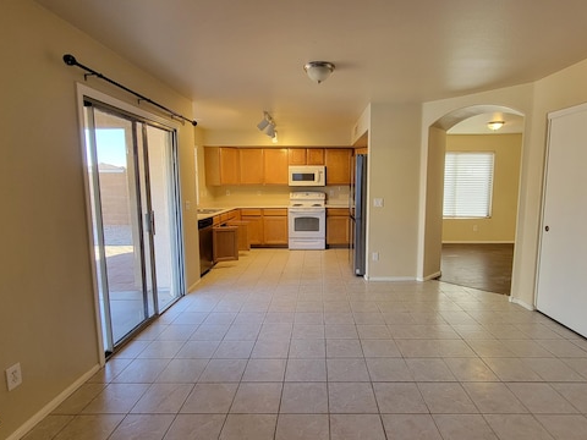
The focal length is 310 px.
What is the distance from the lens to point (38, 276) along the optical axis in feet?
6.19

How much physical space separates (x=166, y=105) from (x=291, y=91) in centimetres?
135

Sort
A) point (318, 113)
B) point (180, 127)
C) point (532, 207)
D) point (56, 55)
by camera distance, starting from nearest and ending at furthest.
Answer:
point (56, 55) → point (532, 207) → point (180, 127) → point (318, 113)

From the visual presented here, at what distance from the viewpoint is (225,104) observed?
4.20m

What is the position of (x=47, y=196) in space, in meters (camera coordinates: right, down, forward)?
(-1.43, -0.14, 1.93)

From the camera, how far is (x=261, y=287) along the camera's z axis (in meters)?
4.10

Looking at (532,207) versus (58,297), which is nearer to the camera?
(58,297)

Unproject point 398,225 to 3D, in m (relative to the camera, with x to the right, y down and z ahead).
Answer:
(1.46, 0.08, 4.21)

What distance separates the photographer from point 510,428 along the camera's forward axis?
1621 mm

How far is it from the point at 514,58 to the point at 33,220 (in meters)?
3.60

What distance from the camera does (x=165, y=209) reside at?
3704 millimetres

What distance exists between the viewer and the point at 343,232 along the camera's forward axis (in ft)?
20.9

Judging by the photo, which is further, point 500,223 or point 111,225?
point 500,223

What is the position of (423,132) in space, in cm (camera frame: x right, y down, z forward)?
(175, -116, 402)

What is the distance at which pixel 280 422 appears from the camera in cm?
177

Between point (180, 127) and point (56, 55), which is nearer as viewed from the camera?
point (56, 55)

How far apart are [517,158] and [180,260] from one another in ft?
22.5

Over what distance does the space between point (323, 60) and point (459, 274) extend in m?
3.63

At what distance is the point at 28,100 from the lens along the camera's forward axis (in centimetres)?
182

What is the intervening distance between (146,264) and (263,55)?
2184 mm

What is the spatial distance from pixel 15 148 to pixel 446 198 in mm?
6782

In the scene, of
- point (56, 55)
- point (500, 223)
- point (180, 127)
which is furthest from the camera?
point (500, 223)

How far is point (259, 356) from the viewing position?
2.46 m
